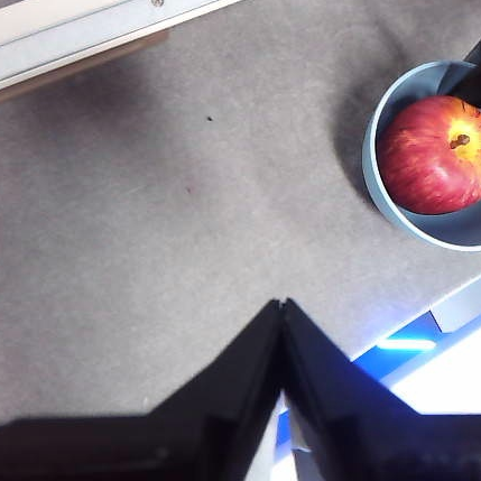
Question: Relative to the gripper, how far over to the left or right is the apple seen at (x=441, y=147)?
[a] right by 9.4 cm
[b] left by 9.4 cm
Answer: [a] right by 9.4 cm

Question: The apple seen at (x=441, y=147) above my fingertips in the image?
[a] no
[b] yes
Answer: [b] yes

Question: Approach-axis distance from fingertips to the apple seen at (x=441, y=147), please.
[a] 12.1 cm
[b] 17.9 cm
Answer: [b] 17.9 cm

